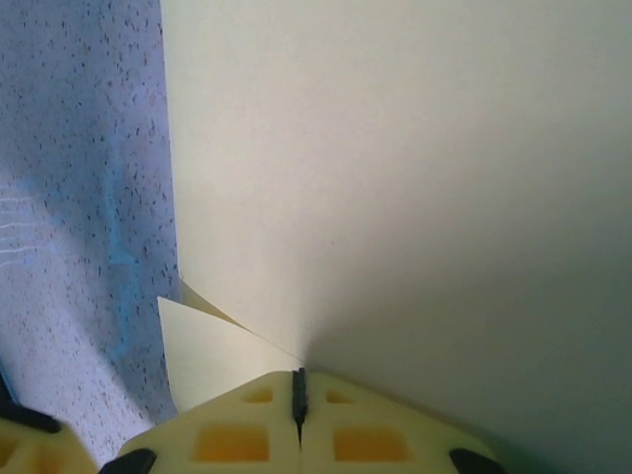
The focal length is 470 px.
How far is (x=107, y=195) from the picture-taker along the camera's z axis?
16.6 cm

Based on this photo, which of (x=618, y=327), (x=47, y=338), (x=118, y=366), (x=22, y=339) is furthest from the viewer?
(x=22, y=339)

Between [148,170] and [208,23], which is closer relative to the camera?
[208,23]

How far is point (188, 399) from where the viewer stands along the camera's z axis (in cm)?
14.0

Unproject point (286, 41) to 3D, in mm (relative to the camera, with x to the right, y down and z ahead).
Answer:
(-6, -37, 88)

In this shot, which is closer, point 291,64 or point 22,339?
point 291,64

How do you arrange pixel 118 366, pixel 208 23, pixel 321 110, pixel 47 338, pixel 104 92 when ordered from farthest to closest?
pixel 47 338 > pixel 118 366 > pixel 104 92 > pixel 208 23 > pixel 321 110

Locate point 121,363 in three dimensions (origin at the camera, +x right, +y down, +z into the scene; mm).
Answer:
(-75, 49, 180)

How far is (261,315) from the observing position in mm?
107

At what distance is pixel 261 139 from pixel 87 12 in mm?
107

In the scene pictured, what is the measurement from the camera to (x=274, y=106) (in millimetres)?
93

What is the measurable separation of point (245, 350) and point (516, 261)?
7.0 cm

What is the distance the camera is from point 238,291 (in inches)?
4.41

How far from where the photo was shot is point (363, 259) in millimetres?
82

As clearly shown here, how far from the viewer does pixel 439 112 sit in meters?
0.068

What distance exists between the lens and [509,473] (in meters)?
0.069

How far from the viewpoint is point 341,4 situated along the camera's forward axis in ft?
0.256

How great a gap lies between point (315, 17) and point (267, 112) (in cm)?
2.1

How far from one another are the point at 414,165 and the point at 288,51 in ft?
0.116

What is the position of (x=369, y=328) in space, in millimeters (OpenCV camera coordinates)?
(9, 16, 84)

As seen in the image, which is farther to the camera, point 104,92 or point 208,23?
point 104,92

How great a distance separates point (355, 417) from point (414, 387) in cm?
1.2

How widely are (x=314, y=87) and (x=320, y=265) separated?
0.033 meters
